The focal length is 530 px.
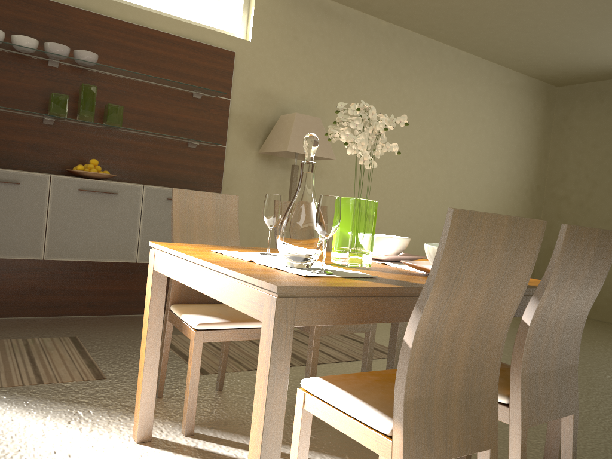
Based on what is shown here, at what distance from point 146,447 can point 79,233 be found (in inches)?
79.2

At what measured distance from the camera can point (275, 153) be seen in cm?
478

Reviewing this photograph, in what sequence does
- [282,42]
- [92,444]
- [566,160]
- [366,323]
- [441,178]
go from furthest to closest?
1. [566,160]
2. [441,178]
3. [282,42]
4. [92,444]
5. [366,323]

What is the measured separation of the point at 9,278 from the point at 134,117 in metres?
1.47

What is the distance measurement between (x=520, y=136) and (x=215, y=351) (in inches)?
204

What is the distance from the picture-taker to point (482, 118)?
641 centimetres

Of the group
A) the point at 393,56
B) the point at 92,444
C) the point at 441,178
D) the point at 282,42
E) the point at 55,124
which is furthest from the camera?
the point at 441,178

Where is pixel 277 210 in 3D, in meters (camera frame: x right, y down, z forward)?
(-0.11, -0.07, 1.98)

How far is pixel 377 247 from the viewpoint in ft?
7.48

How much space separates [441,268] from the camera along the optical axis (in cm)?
121

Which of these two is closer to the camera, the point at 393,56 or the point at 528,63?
the point at 393,56

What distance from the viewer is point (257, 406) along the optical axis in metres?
1.31

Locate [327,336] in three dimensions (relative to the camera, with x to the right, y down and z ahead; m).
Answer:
(0.17, 0.85, 4.21)

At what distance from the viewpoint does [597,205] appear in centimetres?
664

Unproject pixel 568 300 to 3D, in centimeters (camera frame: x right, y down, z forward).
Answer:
(83, 22, 167)

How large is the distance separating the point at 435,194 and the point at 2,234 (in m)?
4.37

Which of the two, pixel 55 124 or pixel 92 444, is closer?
pixel 92 444

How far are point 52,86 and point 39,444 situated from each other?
2.68 meters

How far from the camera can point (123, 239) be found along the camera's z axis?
12.5 feet

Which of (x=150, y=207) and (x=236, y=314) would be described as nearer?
(x=236, y=314)

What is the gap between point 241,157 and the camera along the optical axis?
4681 millimetres

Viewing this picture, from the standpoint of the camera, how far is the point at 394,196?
5723 mm

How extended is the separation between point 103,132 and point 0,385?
2082mm
